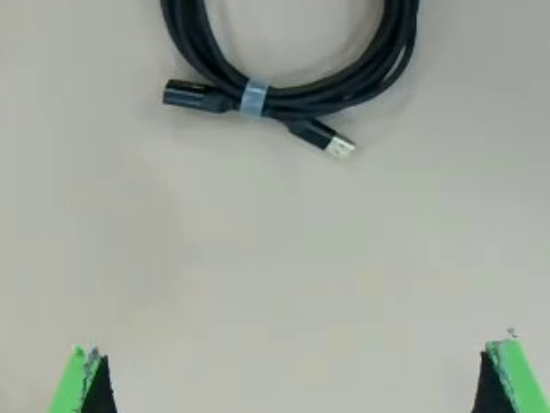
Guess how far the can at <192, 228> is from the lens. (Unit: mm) can not visible
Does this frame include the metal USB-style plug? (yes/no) yes
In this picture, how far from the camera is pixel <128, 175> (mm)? 343 mm
